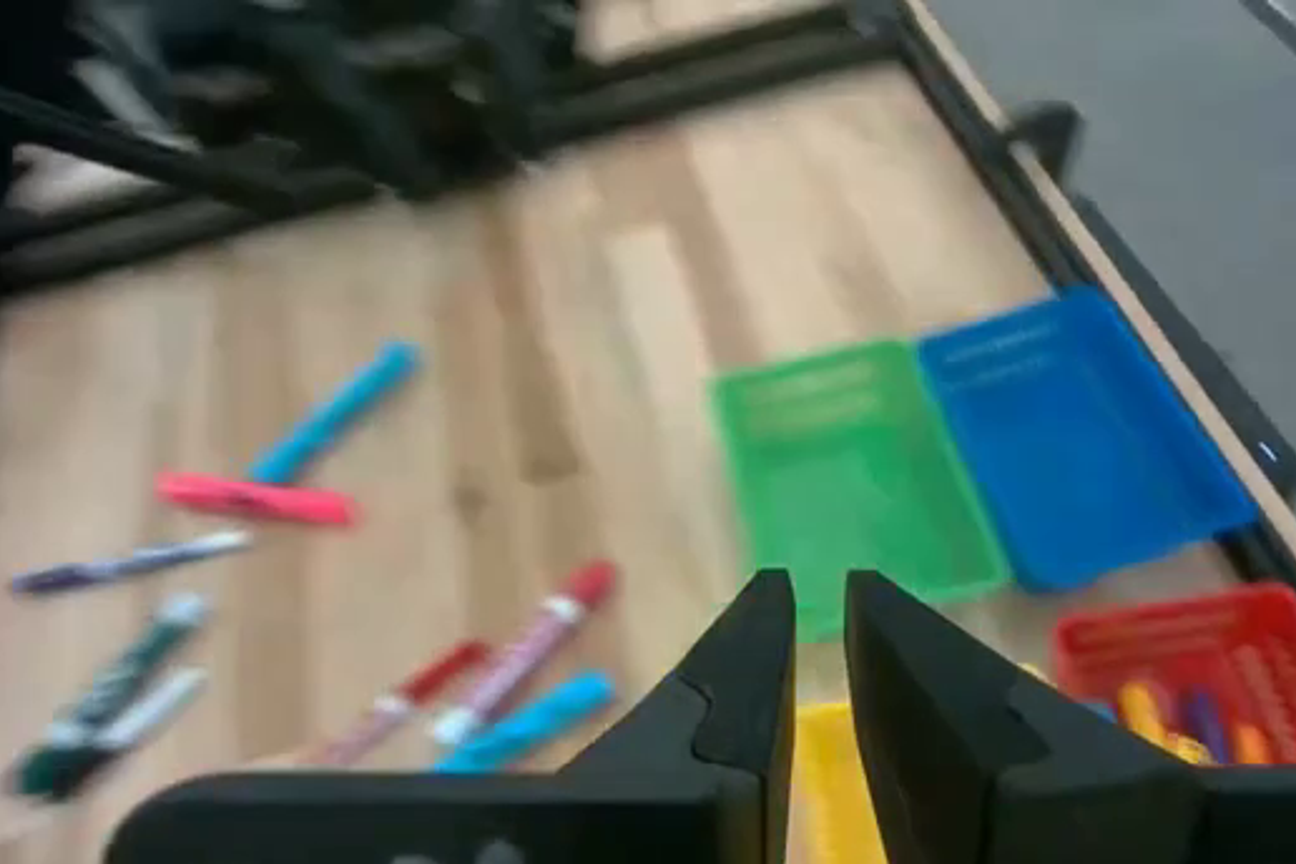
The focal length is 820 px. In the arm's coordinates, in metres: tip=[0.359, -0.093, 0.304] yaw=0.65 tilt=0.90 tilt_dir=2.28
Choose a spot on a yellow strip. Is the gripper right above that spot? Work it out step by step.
Yellow strip: at (817, 804)
Going straight down, the gripper lands at: (802, 846)
Offset right in the image ~ 0.007 m
Offset up in the image ~ 0.014 m
Image right, in the arm's axes = (cos(yaw), sin(yaw)) = (cos(0.65), sin(0.65)) = (0.796, 0.605)
Image up, in the arm's axes = (-sin(yaw), cos(yaw)) = (-0.605, 0.796)
Move = offset right * image right + offset up * image up = 0.007 * (0.796, 0.605) + 0.014 * (-0.605, 0.796) = (-0.003, 0.015) m
New position = tip + move = (0.359, -0.093) + (-0.003, 0.015) = (0.356, -0.078) m
Length of the move = sqrt((-0.003)**2 + 0.015**2) = 0.015 m
Lined up (within 0.02 m)? 0.015 < 0.02, so yes
